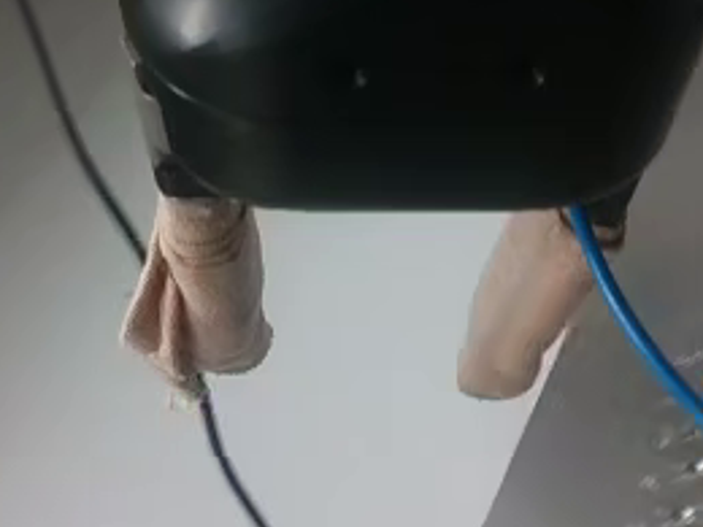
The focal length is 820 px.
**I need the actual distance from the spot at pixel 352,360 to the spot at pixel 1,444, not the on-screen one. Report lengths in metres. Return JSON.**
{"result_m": 0.55}

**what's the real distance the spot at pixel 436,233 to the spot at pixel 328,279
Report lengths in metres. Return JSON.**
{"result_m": 0.19}

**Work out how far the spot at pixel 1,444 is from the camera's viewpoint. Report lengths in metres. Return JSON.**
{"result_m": 1.23}

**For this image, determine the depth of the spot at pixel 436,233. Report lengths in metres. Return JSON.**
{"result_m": 1.32}

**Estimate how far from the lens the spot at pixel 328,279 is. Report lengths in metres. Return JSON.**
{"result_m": 1.32}

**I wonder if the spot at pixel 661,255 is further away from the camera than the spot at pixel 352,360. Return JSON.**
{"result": false}

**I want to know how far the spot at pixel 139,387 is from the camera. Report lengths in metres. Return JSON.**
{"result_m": 1.24}

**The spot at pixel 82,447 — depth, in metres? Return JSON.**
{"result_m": 1.19}

